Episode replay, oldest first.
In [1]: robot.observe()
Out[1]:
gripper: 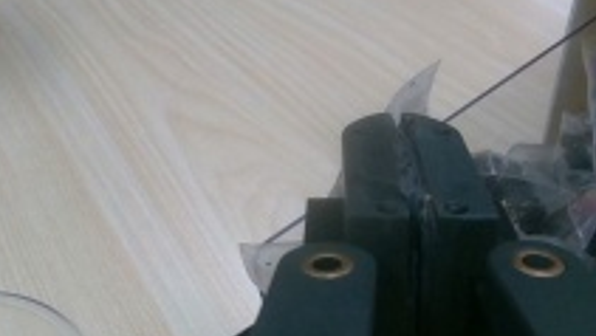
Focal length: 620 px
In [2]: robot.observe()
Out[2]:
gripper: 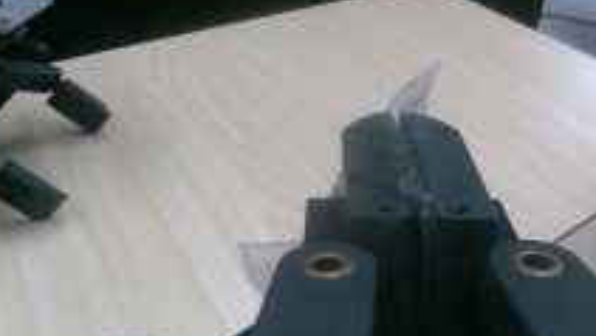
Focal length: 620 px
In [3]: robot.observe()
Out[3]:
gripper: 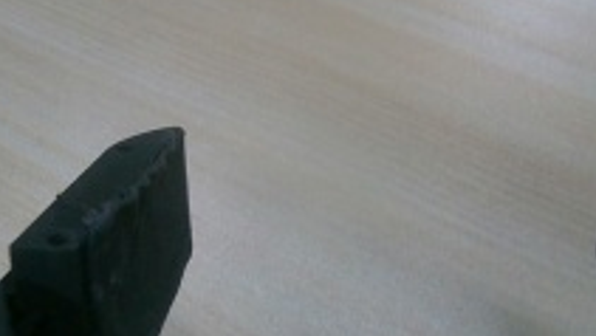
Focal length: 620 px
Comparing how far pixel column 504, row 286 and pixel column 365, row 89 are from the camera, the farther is pixel column 365, row 89.
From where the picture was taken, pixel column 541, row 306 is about 12.4 cm away.
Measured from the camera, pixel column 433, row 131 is 14.9 cm away.
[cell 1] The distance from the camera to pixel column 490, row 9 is 36.9 cm.
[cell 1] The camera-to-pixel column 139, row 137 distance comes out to 30.5 cm.
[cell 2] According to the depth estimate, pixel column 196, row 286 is 32.6 cm from the camera.
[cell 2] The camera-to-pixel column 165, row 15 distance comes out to 92.9 cm.
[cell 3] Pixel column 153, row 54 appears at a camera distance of 16.8 cm.
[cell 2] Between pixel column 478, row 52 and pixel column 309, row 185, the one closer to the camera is pixel column 309, row 185.
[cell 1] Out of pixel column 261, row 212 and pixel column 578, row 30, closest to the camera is pixel column 578, row 30.
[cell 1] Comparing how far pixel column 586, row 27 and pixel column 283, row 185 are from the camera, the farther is pixel column 283, row 185.
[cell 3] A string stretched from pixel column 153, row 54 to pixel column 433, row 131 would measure 7.8 cm.
